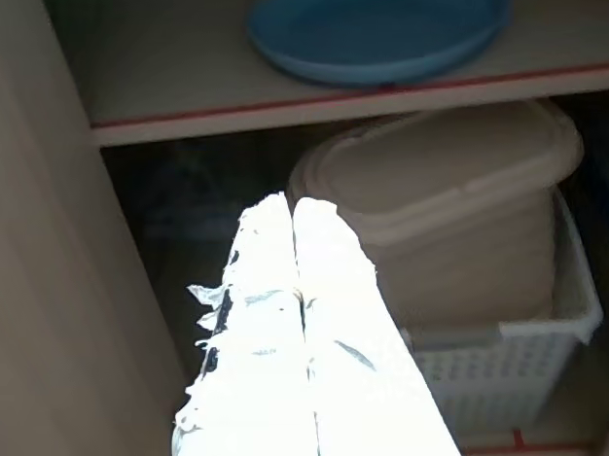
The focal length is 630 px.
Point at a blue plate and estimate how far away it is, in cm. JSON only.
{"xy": [374, 21], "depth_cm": 52.3}
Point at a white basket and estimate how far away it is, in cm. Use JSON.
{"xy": [494, 367], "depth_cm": 59.5}
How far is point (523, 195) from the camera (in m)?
0.510
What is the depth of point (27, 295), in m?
0.345
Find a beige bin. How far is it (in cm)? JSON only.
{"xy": [438, 180], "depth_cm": 51.4}
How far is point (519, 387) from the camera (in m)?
0.628
